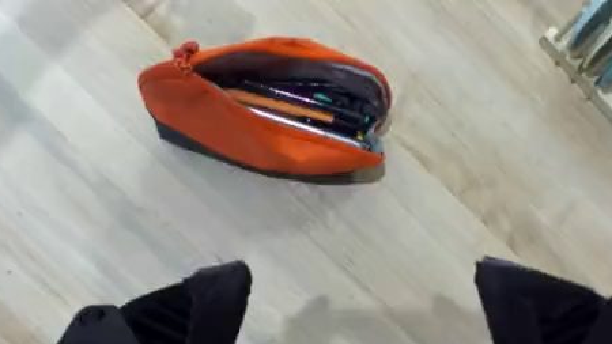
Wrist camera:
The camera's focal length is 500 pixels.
Input: Is the bag at (259, 116)'s width under 0.2 meters? (Y/N)
Output: Y
Input: What size is the bag at (259, 116) along its longest edge (meters)?
Output: 0.226
Input: what depth is the bag at (259, 116) at
[meters]
Output: 0.419
